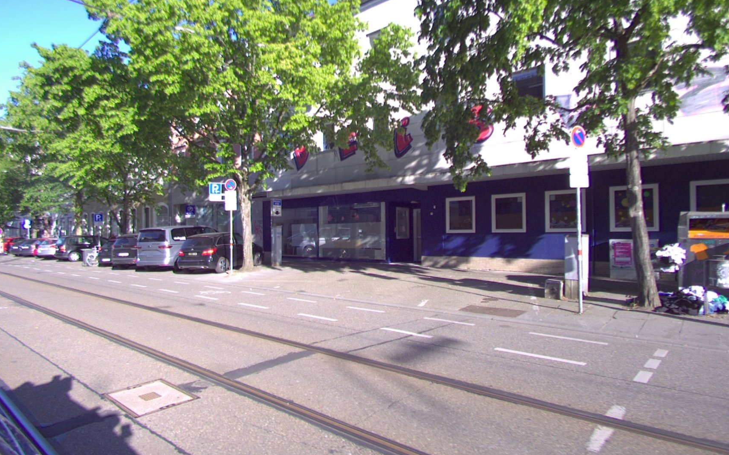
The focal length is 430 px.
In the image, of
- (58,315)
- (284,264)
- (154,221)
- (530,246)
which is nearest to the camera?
(58,315)

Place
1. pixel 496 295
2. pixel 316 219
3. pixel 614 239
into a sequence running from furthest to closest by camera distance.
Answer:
1. pixel 316 219
2. pixel 614 239
3. pixel 496 295

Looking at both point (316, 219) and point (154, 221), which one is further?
point (154, 221)

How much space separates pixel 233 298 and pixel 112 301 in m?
2.70

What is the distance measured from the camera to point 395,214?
18396 millimetres

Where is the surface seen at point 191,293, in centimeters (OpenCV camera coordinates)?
(-477, 177, 1170)

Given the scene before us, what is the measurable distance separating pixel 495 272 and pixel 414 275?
278 cm

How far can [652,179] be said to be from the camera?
39.7ft

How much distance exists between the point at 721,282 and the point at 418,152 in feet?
36.0

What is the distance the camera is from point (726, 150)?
9902 mm

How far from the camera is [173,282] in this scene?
15.4 metres

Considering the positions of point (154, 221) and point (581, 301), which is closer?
point (581, 301)

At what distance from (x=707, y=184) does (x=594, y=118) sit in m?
5.10

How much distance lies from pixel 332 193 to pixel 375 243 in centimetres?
281

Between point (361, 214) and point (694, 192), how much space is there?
593 inches

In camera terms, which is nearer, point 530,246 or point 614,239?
point 614,239

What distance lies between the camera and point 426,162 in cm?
1669

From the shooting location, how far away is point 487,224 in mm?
15187

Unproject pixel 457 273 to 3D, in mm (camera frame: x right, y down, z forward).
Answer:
(3190, 1544, 14735)

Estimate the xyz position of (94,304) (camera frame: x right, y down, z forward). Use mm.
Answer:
(-6180, 1715, 9625)

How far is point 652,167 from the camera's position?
12.1 metres

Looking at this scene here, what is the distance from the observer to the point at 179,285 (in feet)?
47.0

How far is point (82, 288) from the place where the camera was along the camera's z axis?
12980 millimetres
